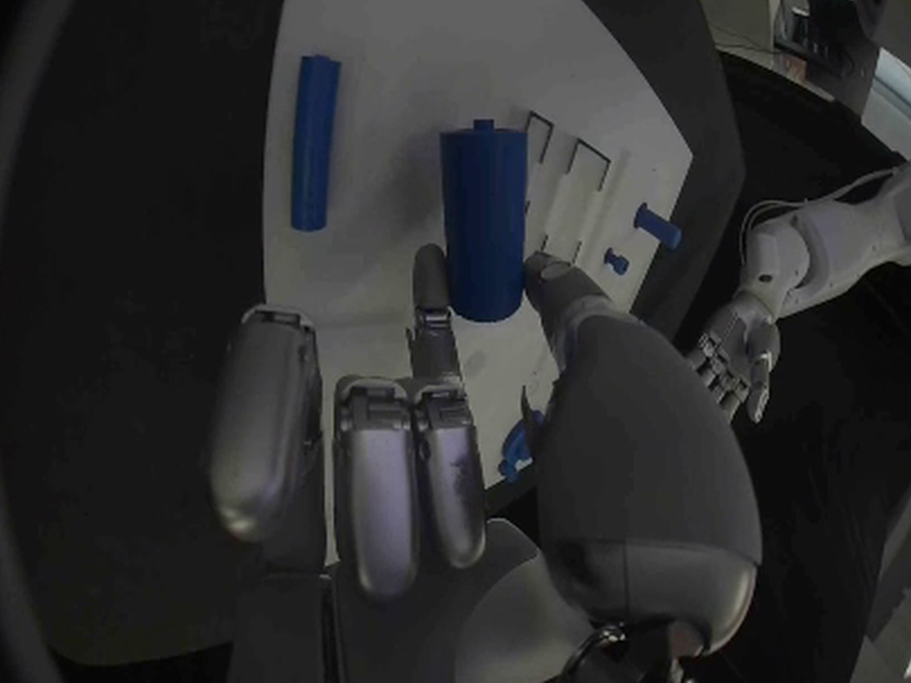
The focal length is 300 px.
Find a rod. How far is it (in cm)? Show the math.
Location: (314, 145)
Endpoints: (304, 231), (320, 58)
Apparent span = √((320 − 304)² + (231 − 58)²) = 174 px
Physical span ≈ 5.0 cm
Depth = focal length × physical span / apparent span = 300 × 5.0 / 174 = 8.6 cm
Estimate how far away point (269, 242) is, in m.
0.103
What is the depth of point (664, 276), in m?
0.390
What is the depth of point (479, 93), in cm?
12.6
